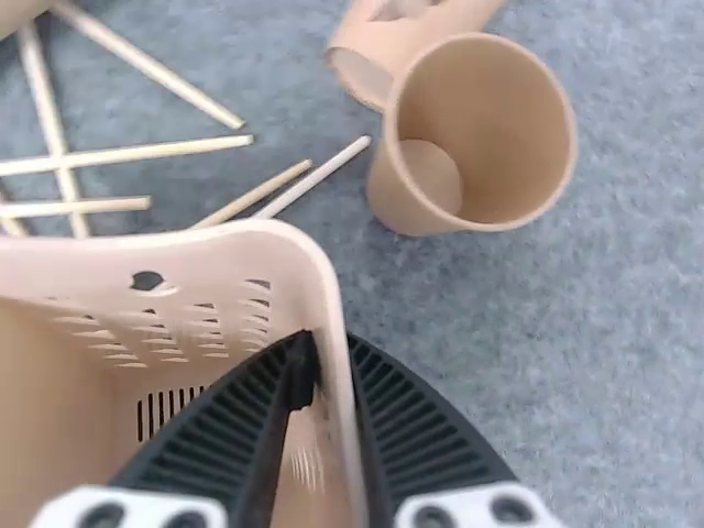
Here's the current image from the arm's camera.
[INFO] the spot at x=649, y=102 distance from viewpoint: 29.0 centimetres
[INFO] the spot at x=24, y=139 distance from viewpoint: 23.4 centimetres
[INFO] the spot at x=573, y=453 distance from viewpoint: 26.7 centimetres
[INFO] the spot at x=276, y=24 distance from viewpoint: 25.7 centimetres
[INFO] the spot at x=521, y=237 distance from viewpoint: 27.1 centimetres
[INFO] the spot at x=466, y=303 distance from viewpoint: 26.3 centimetres
